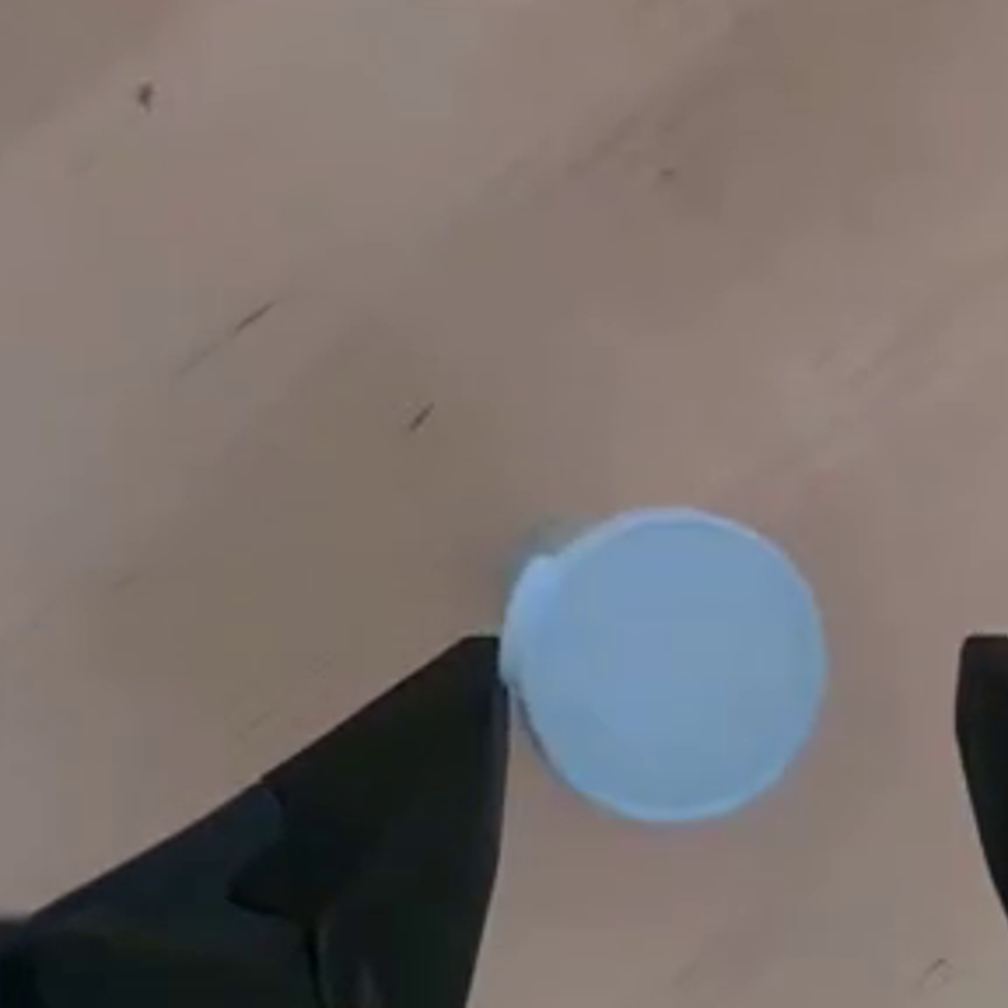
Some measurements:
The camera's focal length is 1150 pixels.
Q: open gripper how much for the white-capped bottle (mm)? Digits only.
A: 26
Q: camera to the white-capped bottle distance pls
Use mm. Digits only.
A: 96
